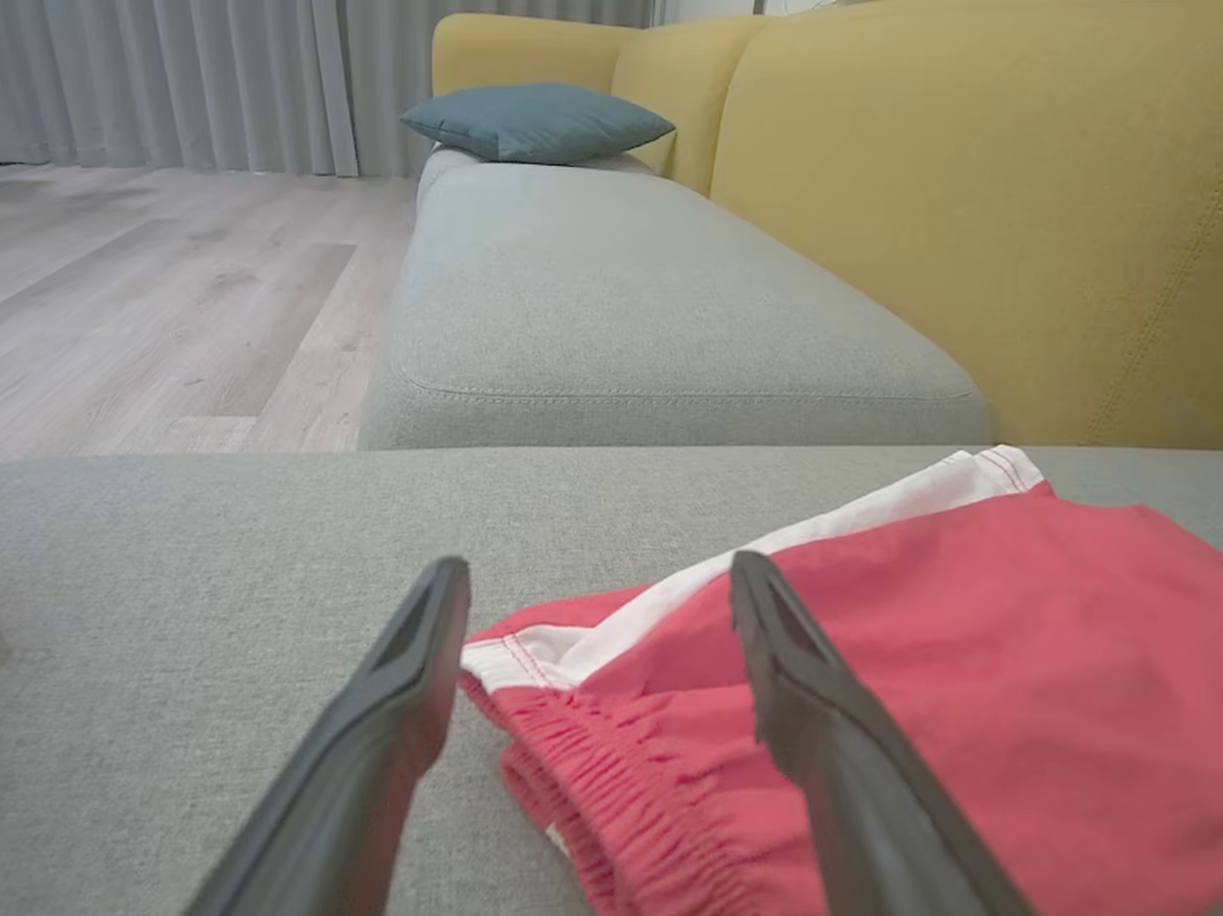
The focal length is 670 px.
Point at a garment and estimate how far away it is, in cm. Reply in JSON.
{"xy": [1093, 669], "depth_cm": 17.2}
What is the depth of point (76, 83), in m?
2.811
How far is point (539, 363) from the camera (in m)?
0.523
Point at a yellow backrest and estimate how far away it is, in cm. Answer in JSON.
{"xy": [1135, 187], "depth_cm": 50.2}
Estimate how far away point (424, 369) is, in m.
0.523
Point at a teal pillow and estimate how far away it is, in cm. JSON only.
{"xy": [520, 124], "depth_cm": 140.2}
